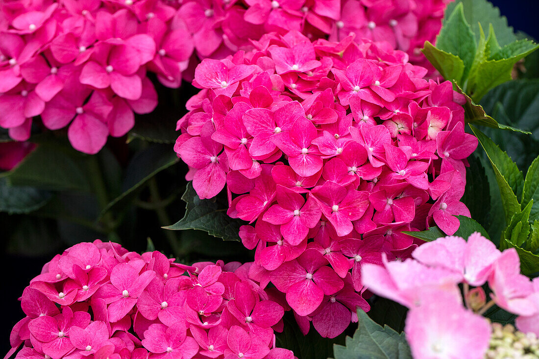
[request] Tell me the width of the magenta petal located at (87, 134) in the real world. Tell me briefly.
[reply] Looks like 2.4 centimetres.
